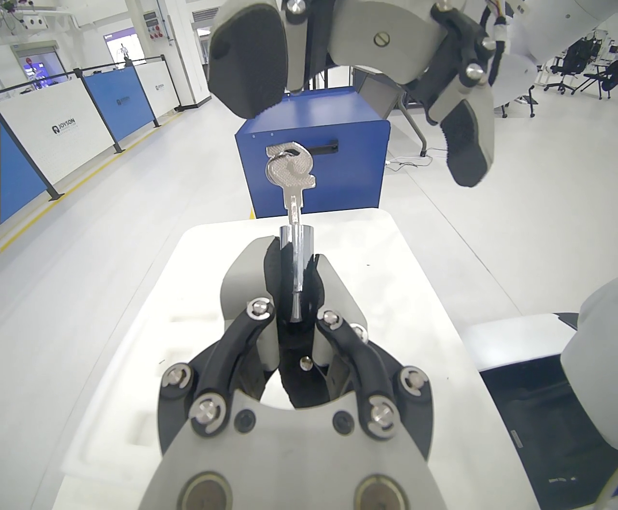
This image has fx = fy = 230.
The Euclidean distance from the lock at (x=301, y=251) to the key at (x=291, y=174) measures 0.05 m.
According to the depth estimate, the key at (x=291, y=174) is 0.14 m from the camera.
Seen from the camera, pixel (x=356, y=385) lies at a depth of 0.07 m.
